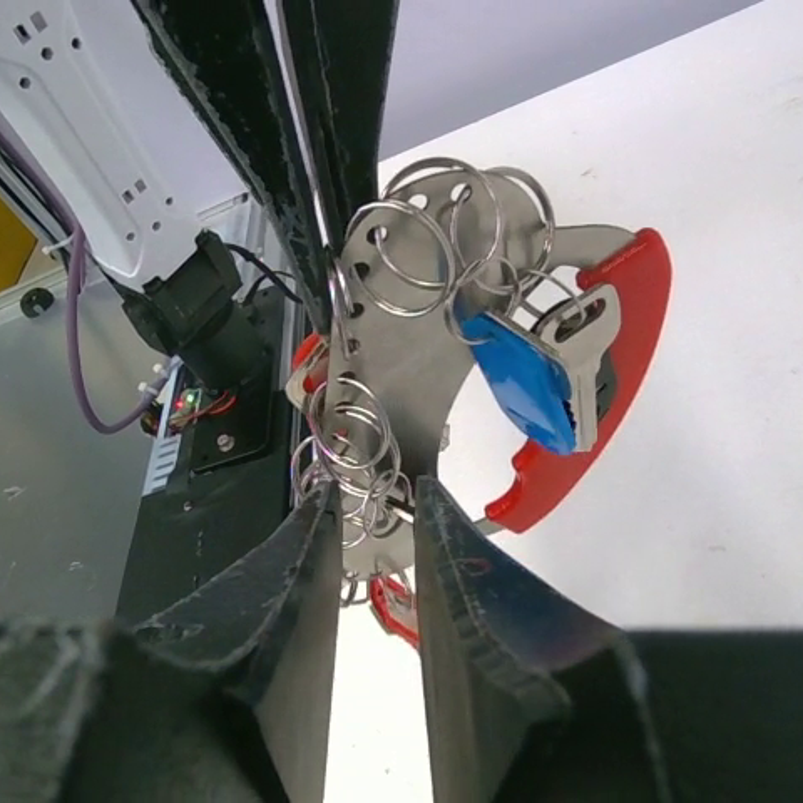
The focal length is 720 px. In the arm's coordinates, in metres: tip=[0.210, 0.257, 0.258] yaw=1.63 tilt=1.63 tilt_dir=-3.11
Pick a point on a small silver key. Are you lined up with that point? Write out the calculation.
Small silver key: pixel (577, 333)
Spot straight below the gripper: (604, 801)
Error right in the image ≈ 0.046 m (measured parallel to the ground, though from here the point appears left of the landing spot)
Error up in the image ≈ 0.022 m
Image right, in the arm's axes = (cos(yaw), sin(yaw)) = (cos(1.63), sin(1.63)) = (-0.059, 0.998)
Image up, in the arm's axes = (-sin(yaw), cos(yaw)) = (-0.998, -0.059)
Move = error right · image right + error up · image up = 0.046 · (-0.059, 0.998) + 0.022 · (-0.998, -0.059) = (-0.025, 0.045) m
Goal = tip + move = (0.210, 0.257) + (-0.025, 0.045) = (0.185, 0.302) m
Length of the move = √((-0.025)² + 0.045²) = 0.051 m
Lined up (within 0.02 m)? 0.051 ≥ 0.02, so no
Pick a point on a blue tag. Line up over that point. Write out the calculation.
Blue tag: pixel (522, 375)
Spot straight below the gripper: (604, 801)
Error right in the image ≈ 0.034 m (measured parallel to the ground, though from here the point appears left of the landing spot)
Error up in the image ≈ 0.017 m
Image right, in the arm's axes = (cos(yaw), sin(yaw)) = (cos(1.63), sin(1.63)) = (-0.059, 0.998)
Image up, in the arm's axes = (-sin(yaw), cos(yaw)) = (-0.998, -0.059)
Move = error right · image right + error up · image up = 0.034 · (-0.059, 0.998) + 0.017 · (-0.998, -0.059) = (-0.019, 0.033) m
Goal = tip + move = (0.210, 0.257) + (-0.019, 0.033) = (0.191, 0.290) m
Length of the move = √((-0.019)² + 0.033²) = 0.038 m
Already lined up (within 0.02 m)? 0.038 ≥ 0.02, so no
